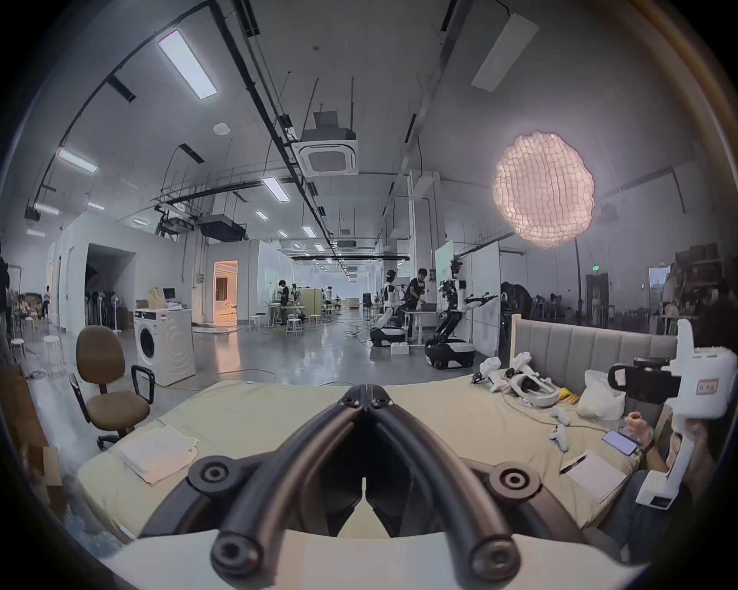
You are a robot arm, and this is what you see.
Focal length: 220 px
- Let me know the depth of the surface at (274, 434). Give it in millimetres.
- 657 millimetres or so.
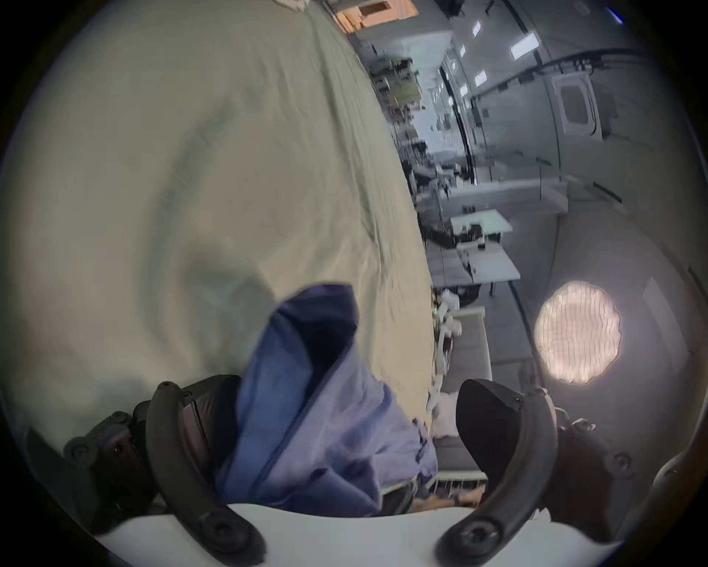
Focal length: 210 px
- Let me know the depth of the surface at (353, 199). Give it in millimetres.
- 246 millimetres or so.
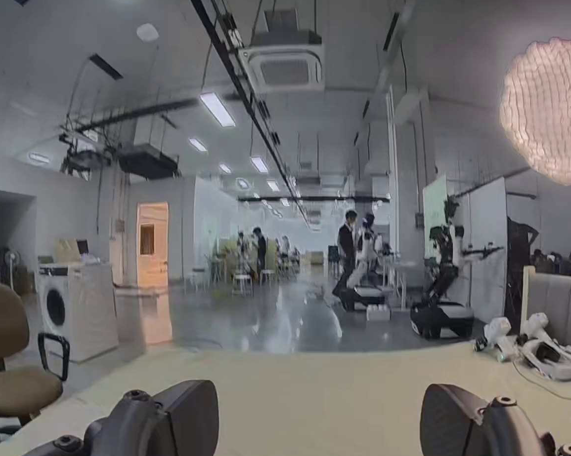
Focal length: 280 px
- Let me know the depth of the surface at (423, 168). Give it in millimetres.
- 6037 millimetres or so.
